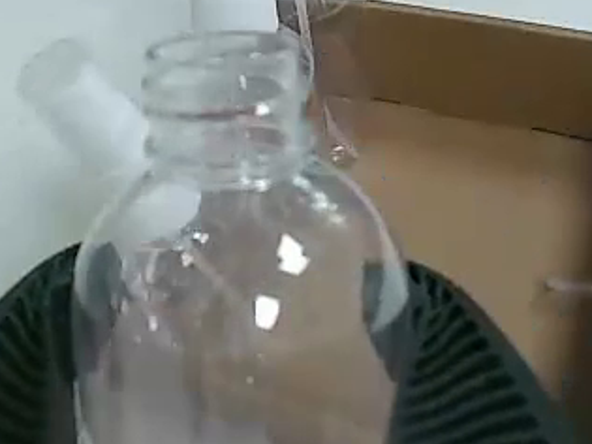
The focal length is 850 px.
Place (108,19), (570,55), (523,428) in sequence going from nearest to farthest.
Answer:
(523,428) < (570,55) < (108,19)

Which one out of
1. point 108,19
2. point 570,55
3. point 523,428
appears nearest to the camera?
point 523,428

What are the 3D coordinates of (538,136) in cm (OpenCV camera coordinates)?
(9.0, -3.2, 32.0)

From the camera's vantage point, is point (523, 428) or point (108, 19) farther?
point (108, 19)

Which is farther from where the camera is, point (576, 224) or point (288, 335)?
point (576, 224)

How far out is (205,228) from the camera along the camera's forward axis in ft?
0.385

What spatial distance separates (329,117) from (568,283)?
109mm

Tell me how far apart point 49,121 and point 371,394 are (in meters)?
0.273

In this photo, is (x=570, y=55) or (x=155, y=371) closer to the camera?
(x=155, y=371)

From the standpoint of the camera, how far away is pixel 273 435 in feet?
0.397

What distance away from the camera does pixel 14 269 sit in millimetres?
317

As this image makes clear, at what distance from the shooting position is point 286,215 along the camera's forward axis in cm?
11.8

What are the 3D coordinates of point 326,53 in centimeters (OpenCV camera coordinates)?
(1.1, -6.3, 31.3)

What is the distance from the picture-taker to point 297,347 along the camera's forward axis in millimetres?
118

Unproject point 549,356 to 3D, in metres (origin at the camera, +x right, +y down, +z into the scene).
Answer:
(0.080, 0.042, 0.278)

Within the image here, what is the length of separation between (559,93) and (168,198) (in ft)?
0.697

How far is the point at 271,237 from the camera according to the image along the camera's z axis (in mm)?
118

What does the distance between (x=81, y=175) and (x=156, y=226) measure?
0.762 ft

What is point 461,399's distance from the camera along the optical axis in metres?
0.100

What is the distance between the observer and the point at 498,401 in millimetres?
99

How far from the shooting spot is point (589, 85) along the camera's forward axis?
287 millimetres

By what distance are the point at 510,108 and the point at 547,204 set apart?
0.121ft
